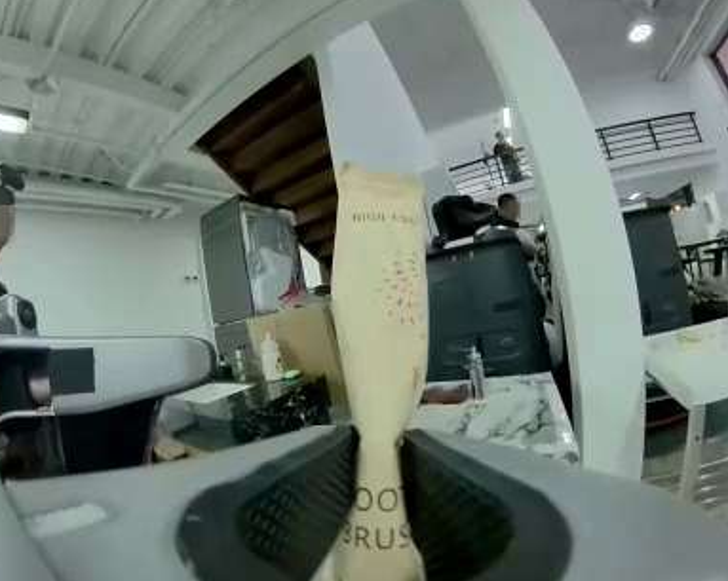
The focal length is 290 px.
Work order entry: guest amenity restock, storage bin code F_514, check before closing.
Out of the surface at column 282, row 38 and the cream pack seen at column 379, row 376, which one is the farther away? surface at column 282, row 38
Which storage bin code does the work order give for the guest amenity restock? The work order gives the storage bin code F_514.
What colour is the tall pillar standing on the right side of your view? White
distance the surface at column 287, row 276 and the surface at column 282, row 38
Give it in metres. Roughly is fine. 1.5
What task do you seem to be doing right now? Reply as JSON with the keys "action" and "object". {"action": "holding in gripper", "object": "toothbrush packet"}
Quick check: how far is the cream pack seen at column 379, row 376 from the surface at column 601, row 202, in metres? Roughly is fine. 1.0
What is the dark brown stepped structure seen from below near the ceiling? It is the underside of a staircase.
